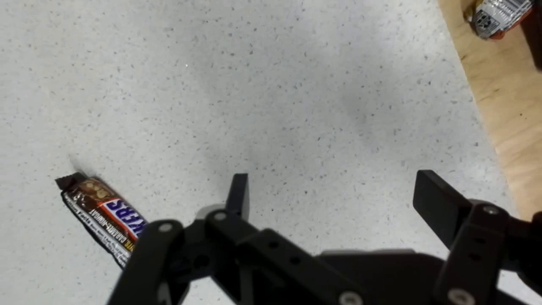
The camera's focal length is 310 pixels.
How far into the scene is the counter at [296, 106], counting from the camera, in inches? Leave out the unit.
8.8
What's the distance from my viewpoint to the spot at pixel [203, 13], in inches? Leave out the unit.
8.9
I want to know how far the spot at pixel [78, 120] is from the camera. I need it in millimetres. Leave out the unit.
275
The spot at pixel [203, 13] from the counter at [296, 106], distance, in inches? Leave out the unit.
3.8
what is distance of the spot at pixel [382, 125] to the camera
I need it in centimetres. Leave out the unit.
21.2
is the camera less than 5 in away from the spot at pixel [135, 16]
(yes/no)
No
